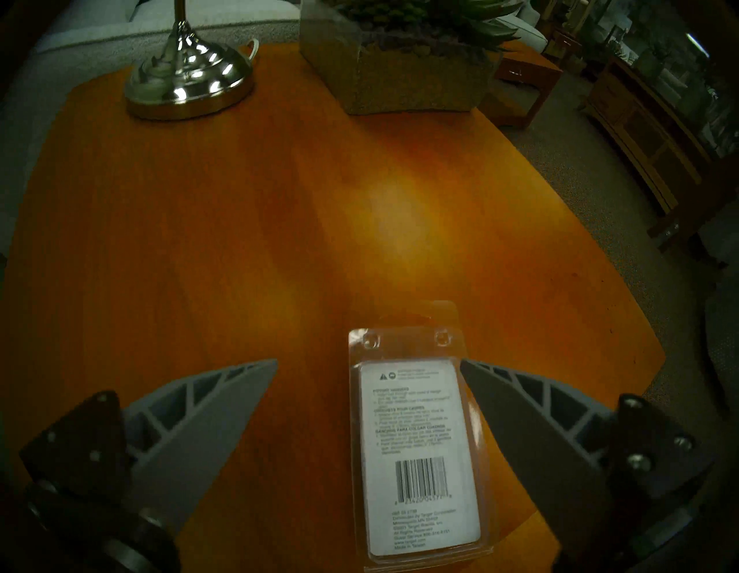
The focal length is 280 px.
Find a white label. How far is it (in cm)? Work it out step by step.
Position in the image: (416, 464)
Opposite edges: (406, 361), (425, 550)
Apparent span = √((425 − 406)² + (550 − 361)²) = 190 px
Real span ≈ 9.8 cm
Depth = focal length × real span ÷ apparent span = 280 × 9.8 ÷ 190 = 14.4 cm
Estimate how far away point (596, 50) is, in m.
2.358
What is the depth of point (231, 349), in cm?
16.1
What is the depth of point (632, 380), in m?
0.212
